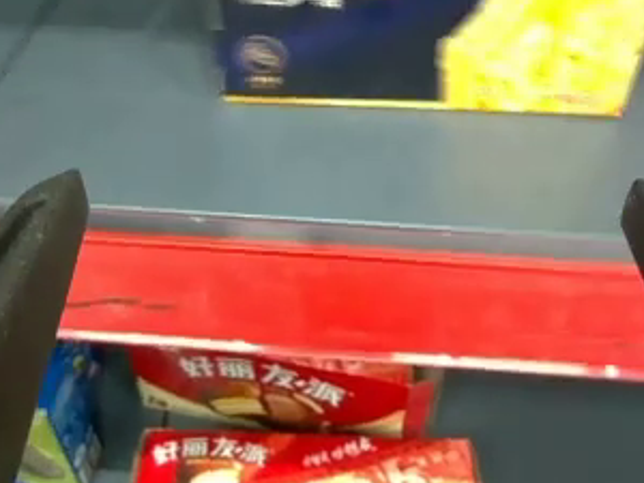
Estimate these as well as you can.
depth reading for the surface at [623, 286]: 24 centimeters
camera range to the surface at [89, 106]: 29 centimeters
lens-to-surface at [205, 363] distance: 51 centimeters
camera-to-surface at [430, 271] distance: 25 centimeters
